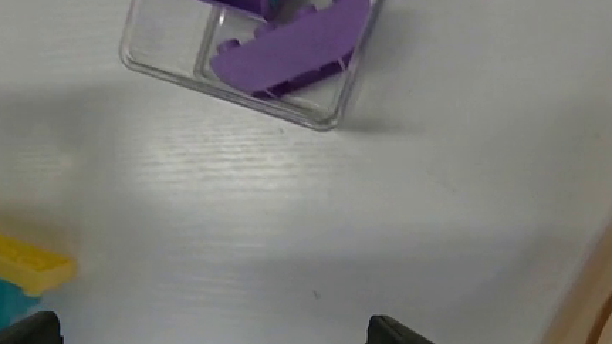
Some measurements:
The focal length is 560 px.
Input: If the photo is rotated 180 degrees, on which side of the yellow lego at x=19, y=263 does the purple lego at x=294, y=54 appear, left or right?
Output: Left.
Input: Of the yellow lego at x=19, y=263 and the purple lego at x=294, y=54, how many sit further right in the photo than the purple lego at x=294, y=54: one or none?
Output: None.
